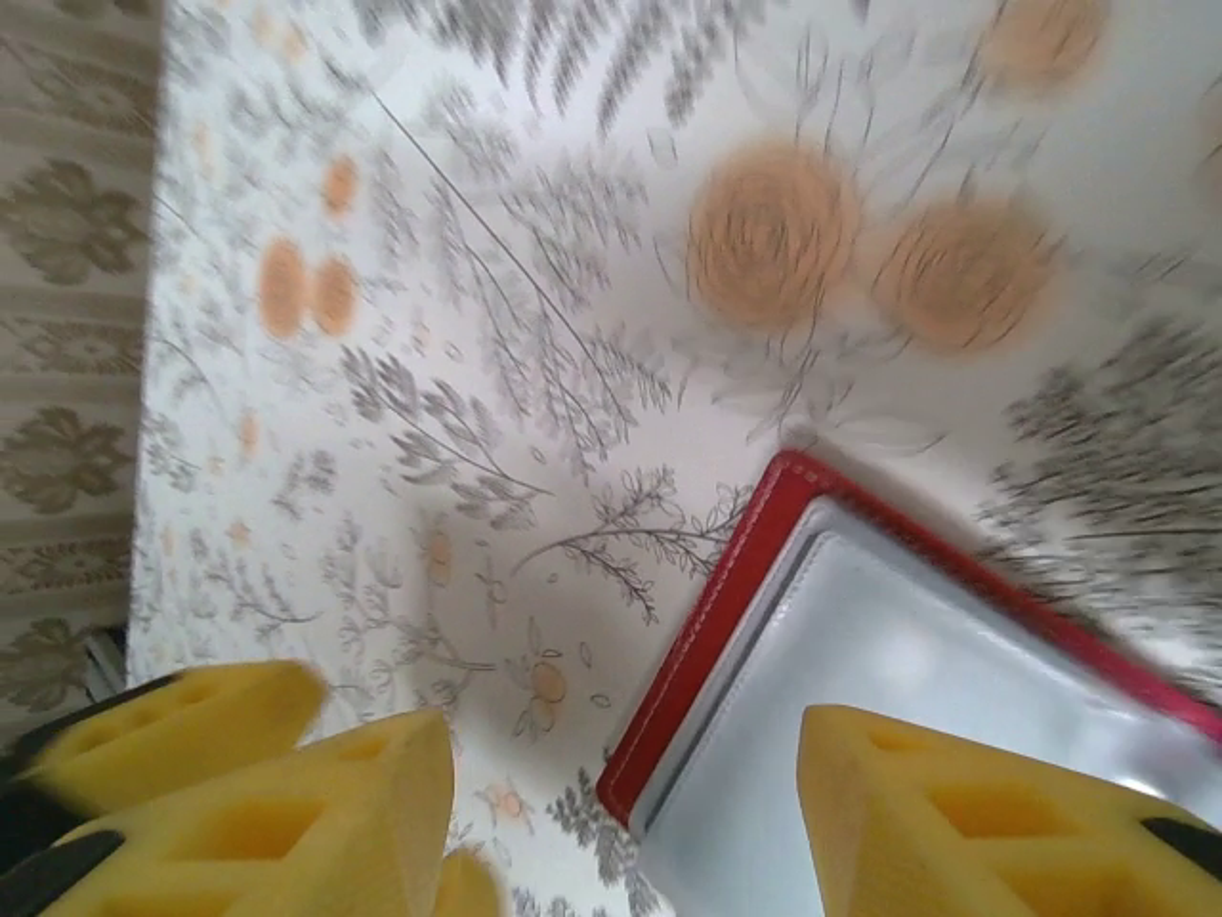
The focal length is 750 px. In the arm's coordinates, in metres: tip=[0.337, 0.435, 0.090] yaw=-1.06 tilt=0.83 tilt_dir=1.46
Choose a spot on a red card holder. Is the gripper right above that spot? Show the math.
Red card holder: pixel (795, 478)
Where the gripper would land: (864, 633)
Offset right in the image ≈ -0.013 m
Offset up in the image ≈ 0.032 m
Image right, in the arm's axes = (cos(yaw), sin(yaw)) = (cos(-1.06), sin(-1.06)) = (0.489, -0.872)
Image up, in the arm's axes = (-sin(yaw), cos(yaw)) = (0.872, 0.489)
Move = offset right * image right + offset up * image up = -0.013 * (0.489, -0.872) + 0.032 * (0.872, 0.489) = (0.022, 0.027) m
Target = tip + move = (0.337, 0.435) + (0.022, 0.027) = (0.359, 0.462) m
Distance to move = sqrt(0.022^2 + 0.027^2) = 0.035 m
Lined up (within 0.02 m)? 0.035 >= 0.02, so no
